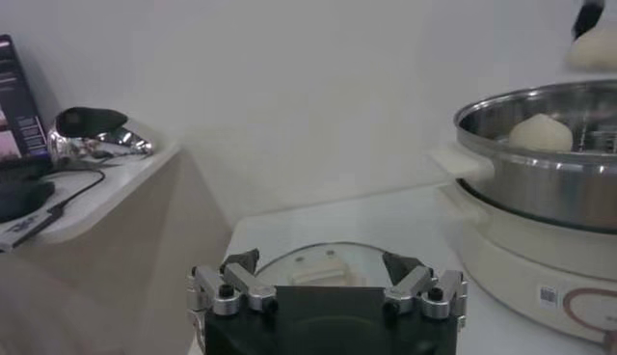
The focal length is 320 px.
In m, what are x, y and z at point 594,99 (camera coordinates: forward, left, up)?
(0.446, -0.404, 0.112)

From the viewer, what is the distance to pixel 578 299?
31.7cm

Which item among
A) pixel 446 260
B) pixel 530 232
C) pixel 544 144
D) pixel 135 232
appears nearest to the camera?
pixel 530 232

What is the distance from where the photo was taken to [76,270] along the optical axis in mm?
802

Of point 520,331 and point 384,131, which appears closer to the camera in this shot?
point 520,331

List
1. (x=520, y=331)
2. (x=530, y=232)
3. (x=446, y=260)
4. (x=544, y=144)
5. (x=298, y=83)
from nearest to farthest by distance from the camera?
(x=530, y=232) → (x=520, y=331) → (x=544, y=144) → (x=446, y=260) → (x=298, y=83)

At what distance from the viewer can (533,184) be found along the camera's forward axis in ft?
0.979

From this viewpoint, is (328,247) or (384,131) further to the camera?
(384,131)

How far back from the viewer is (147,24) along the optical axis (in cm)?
59.2

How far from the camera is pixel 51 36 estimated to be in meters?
0.601

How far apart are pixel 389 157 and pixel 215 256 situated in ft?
1.586

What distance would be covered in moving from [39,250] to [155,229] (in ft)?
1.008

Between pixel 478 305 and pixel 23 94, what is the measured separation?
2.865 ft

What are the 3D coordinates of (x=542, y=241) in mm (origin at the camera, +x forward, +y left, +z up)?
(316, -234, -63)

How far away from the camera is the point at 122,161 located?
58.9 cm

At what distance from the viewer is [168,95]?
0.643m

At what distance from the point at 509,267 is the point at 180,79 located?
2.081ft

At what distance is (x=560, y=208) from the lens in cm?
29.0

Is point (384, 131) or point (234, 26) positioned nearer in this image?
point (234, 26)

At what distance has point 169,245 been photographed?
778 mm

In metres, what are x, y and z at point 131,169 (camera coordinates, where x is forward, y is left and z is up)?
(0.548, 0.310, 0.016)

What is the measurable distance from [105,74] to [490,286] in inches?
30.02

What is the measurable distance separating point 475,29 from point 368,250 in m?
0.460
